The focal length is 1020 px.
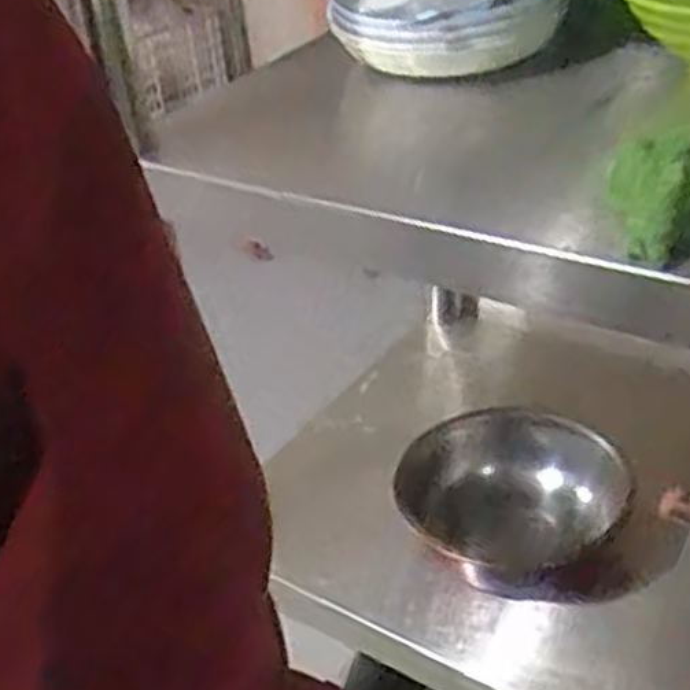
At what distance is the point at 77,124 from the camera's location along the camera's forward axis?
295 mm

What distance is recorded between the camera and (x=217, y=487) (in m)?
0.386

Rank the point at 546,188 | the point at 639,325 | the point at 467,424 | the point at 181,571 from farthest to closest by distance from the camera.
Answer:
1. the point at 467,424
2. the point at 546,188
3. the point at 639,325
4. the point at 181,571

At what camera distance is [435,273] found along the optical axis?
2.168 ft

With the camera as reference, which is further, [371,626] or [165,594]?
[371,626]

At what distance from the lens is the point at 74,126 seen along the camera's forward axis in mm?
295

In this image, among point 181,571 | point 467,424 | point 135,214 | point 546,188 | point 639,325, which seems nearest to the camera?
point 135,214

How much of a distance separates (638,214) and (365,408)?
1.905 feet

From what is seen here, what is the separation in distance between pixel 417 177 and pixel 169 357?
1.888 feet

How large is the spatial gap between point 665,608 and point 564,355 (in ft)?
1.121

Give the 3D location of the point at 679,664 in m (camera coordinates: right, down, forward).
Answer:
(0.259, 0.247, 0.795)

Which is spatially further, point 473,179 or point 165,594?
point 473,179

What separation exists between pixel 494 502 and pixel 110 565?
0.641 m

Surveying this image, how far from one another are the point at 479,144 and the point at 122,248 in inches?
21.15

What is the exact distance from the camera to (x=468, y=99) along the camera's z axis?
821 millimetres

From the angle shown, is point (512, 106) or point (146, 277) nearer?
point (146, 277)

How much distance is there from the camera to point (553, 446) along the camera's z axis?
37.64 inches

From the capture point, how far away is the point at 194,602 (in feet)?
1.309

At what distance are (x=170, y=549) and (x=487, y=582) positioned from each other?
1.753 ft

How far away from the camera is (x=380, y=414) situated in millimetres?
1102

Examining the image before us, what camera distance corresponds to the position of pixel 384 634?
85.0 cm

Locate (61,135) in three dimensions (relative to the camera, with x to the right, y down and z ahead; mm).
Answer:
(-84, -62, 300)

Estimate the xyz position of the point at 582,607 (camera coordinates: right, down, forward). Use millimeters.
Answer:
(196, 216, 847)
